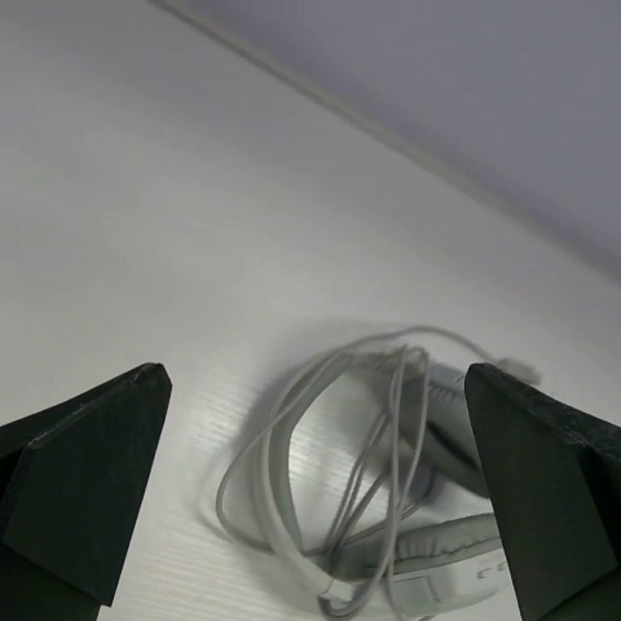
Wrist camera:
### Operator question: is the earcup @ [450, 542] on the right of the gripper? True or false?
true

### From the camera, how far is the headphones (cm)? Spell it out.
thirty-one centimetres

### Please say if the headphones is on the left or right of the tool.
right

